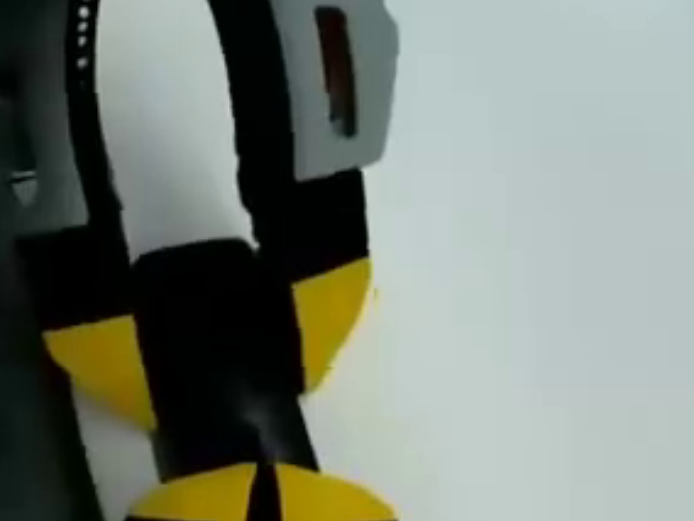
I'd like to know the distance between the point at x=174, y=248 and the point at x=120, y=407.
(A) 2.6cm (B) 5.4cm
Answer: B
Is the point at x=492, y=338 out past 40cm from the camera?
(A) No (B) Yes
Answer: A
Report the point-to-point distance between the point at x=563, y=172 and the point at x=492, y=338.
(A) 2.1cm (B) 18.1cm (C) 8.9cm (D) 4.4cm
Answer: C
